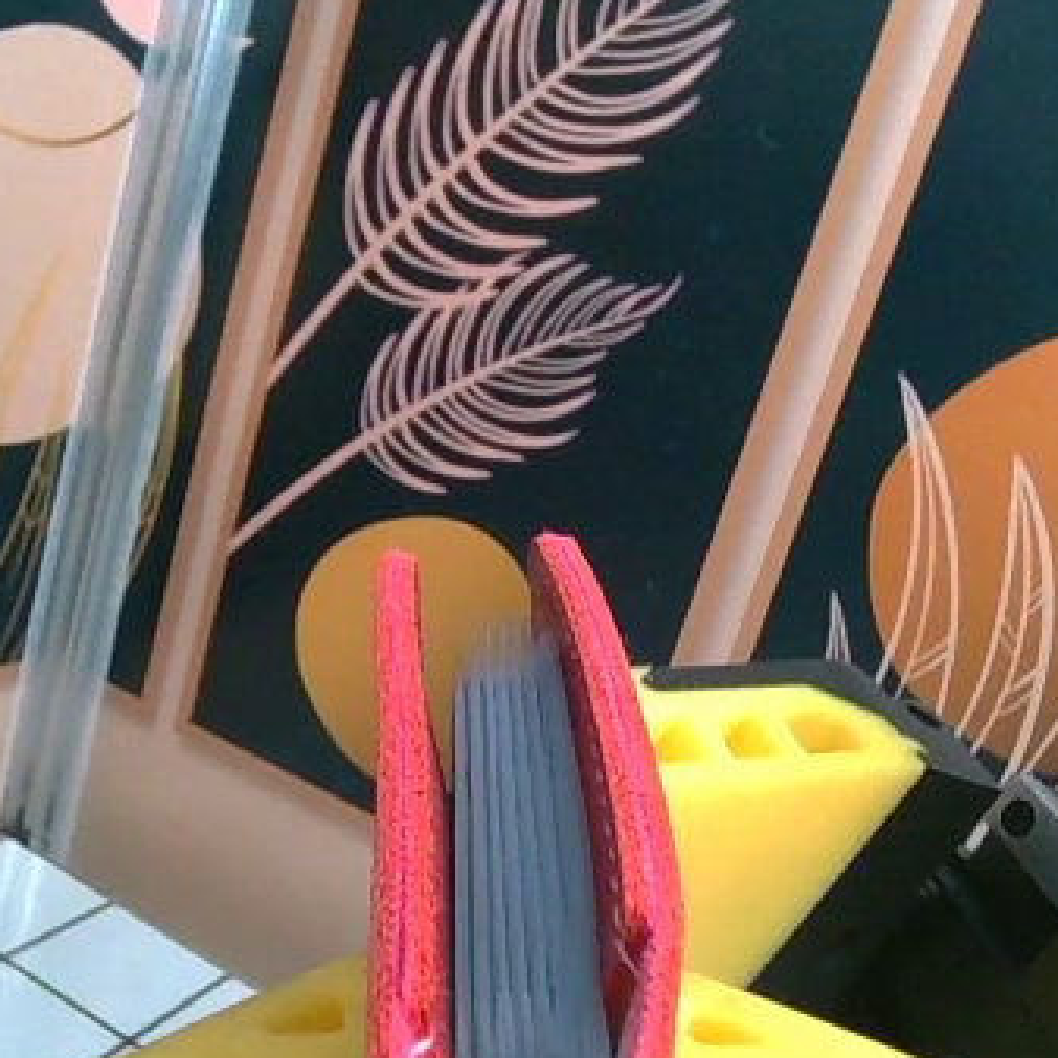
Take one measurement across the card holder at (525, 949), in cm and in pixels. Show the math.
True size ~ 1.7 cm
Edge pixels: (375, 929), (680, 934)
Size in the image = sqrt((680 - 375)**2 + (934 - 929)**2) = 305 px
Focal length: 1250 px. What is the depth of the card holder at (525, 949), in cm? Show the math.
Depth = focal length * true size / size in the image = 1250 * 1.7 / 305 = 7.0 cm
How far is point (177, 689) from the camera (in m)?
0.870
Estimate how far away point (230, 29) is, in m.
0.774
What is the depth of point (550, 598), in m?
0.101
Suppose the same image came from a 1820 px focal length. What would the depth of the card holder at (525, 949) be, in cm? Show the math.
Depth = focal length * true size / size in the image = 1820 * 1.7 / 305 = 10.1 cm
